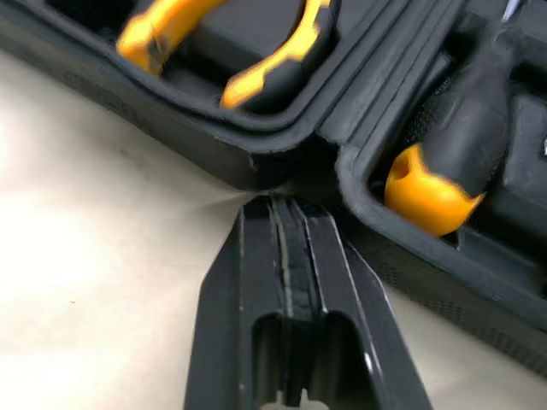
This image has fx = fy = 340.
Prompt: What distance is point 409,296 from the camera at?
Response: approximately 8.8 cm

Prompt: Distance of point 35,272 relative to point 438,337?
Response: approximately 11.4 cm

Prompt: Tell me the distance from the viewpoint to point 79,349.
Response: approximately 8.5 cm

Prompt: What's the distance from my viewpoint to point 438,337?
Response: approximately 9.0 cm

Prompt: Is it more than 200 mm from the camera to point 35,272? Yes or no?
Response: no

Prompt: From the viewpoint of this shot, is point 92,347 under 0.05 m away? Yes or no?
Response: no

